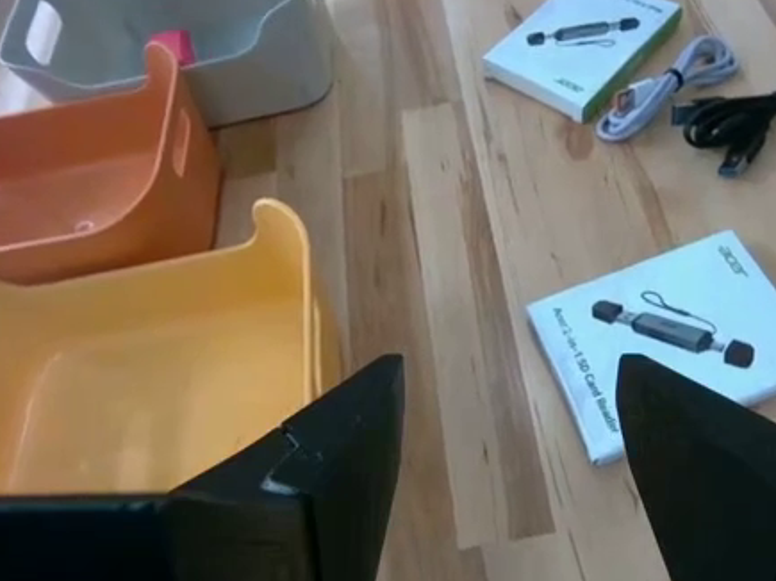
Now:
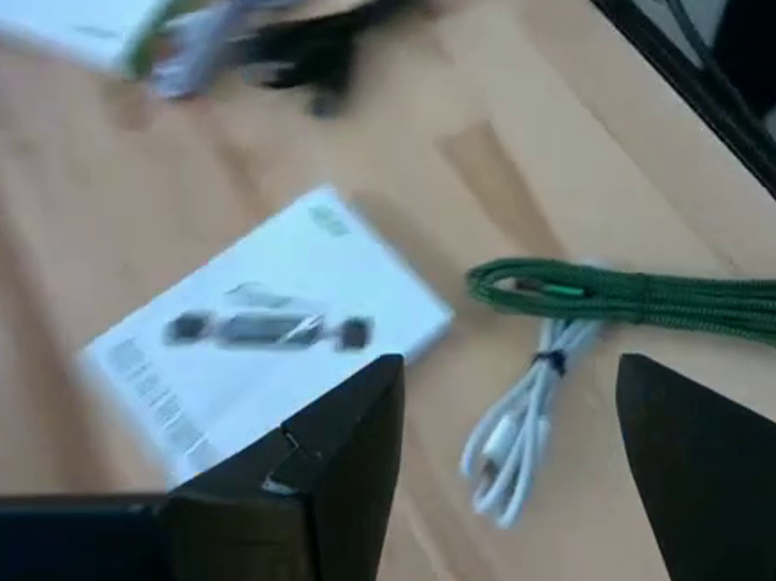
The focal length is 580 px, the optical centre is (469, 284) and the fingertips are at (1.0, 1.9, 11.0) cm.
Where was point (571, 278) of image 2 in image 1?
out of view
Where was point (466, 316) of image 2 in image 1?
out of view
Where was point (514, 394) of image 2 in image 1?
out of view
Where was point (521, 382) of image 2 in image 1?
out of view
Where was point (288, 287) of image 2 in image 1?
[686, 303]
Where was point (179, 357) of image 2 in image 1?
[594, 331]
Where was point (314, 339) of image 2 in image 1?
[706, 348]
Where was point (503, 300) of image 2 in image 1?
out of view
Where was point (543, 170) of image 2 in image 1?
out of view
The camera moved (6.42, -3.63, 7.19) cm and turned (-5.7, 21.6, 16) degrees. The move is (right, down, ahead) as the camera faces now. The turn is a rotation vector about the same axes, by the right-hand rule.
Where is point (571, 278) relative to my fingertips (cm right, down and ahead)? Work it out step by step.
Same point in image 1: out of view, so can't triangulate
Depth by eye ≈ 23.4 cm
Right of the camera = (x − centre x) × depth ÷ focal length = (571 − 469) × 23.4 ÷ 580 = 4.1 cm
Down from the camera = (y − centre y) × depth ÷ focal length = (278 − 284) × 23.4 ÷ 580 = -0.2 cm
From the fingertips = (right, down, depth) − fingertips = (4.1, -0.2, 23.4) − (1.0, 1.9, 11.0) = (3.1, -2.1, 12.4) cm
Would closing now pinch that exact spot? no
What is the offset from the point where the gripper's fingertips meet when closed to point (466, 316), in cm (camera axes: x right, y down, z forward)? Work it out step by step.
Same point in image 1: out of view, so can't triangulate
Depth by eye ≈ 24.5 cm
Right of the camera = (x − centre x) × depth ÷ focal length = (466 − 469) × 24.5 ÷ 580 = -0.1 cm
Down from the camera = (y − centre y) × depth ÷ focal length = (316 − 284) × 24.5 ÷ 580 = 1.4 cm
From the fingertips = (right, down, depth) − fingertips = (-0.1, 1.4, 24.5) − (1.0, 1.9, 11.0) = (-1.1, -0.5, 13.5) cm
Would closing now pinch that exact spot? no
